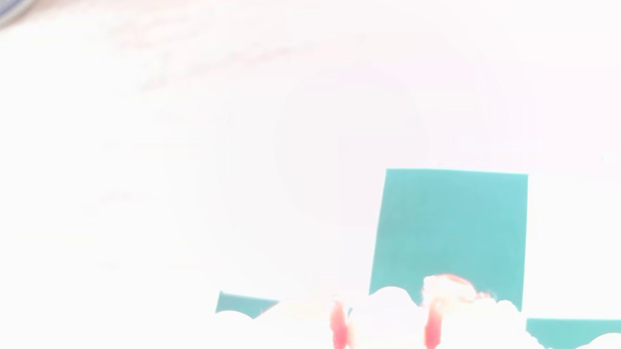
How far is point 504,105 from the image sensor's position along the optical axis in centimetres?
17.1

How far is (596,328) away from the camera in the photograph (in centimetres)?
13.6

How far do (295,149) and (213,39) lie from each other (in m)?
0.06

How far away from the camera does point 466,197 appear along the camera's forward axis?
16.1cm

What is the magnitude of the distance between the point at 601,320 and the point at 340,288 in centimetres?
6.3

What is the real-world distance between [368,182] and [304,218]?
0.061 feet

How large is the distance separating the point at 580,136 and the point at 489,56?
3.6 centimetres

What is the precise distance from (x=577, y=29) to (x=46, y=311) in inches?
6.98

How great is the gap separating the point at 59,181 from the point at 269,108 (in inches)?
2.89

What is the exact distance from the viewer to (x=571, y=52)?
0.17 metres

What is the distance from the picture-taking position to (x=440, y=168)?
0.17 m

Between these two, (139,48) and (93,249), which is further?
(139,48)

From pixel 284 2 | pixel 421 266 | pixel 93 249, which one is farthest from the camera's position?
pixel 284 2

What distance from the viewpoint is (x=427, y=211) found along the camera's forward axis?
0.532 ft

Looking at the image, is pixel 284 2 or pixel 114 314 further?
pixel 284 2

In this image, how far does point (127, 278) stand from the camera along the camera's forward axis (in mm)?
174

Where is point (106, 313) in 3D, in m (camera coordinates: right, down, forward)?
(-0.057, 0.038, 0.170)

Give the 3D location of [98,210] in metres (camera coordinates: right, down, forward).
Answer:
(-0.064, 0.011, 0.189)

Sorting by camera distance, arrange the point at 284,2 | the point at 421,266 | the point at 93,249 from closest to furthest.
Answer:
the point at 421,266 → the point at 93,249 → the point at 284,2

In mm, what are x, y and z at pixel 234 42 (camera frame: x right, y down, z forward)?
(-25, -42, 208)

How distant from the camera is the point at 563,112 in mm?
166

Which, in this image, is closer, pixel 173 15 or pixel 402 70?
pixel 402 70

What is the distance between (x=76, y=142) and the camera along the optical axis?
0.672 feet
